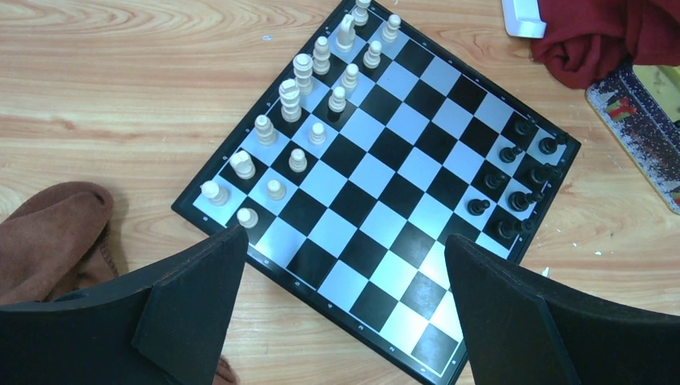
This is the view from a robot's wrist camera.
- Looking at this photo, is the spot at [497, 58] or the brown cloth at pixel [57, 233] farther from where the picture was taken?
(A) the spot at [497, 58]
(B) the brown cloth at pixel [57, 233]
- (A)
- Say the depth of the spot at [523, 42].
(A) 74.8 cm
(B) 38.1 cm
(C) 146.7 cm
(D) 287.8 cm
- (B)
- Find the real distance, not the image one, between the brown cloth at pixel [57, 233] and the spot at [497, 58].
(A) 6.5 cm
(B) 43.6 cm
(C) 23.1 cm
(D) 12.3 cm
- (B)
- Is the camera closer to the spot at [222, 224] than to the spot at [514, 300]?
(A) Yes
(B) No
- (B)
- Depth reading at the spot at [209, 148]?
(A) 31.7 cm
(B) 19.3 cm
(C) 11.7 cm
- (A)
